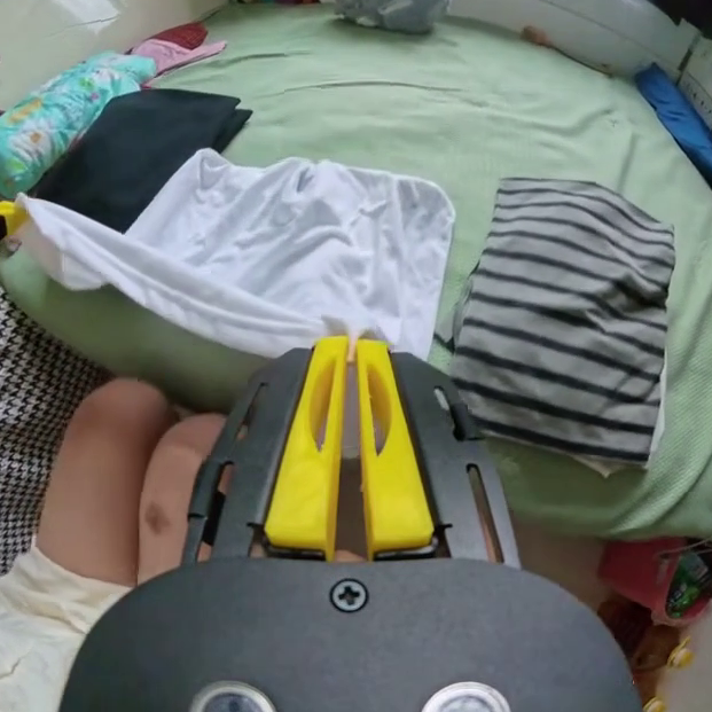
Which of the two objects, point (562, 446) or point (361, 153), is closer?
point (562, 446)

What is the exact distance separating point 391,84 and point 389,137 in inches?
10.27

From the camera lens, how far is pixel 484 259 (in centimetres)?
38.3

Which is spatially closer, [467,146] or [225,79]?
[467,146]

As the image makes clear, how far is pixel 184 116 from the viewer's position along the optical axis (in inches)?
17.08

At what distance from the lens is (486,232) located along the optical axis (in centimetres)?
42.3

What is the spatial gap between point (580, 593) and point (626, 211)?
40.06 inches

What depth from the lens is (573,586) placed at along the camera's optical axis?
0.67 meters

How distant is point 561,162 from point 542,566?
1.02m

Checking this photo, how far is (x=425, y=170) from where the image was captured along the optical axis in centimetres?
48.1

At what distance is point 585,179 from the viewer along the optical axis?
1.551 ft

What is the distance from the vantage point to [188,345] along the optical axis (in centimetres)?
40.9

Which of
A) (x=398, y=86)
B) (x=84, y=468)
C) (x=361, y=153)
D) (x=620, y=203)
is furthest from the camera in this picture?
(x=398, y=86)

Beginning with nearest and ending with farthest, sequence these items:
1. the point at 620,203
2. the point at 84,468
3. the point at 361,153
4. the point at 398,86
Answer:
the point at 84,468 → the point at 620,203 → the point at 361,153 → the point at 398,86

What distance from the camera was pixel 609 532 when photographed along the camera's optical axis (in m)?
0.34

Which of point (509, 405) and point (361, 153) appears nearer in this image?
point (509, 405)

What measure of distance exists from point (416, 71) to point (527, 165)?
0.46 m

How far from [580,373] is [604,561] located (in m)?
0.85

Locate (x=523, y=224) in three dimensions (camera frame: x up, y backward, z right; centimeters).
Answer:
(17.9, -37.9, 22.9)

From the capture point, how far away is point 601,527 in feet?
1.11

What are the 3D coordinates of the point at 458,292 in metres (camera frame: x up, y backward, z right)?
(0.082, -0.397, 0.133)

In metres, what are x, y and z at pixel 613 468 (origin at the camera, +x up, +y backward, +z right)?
(-0.146, -0.315, 0.331)

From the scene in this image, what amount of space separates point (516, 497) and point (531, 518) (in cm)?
5.2
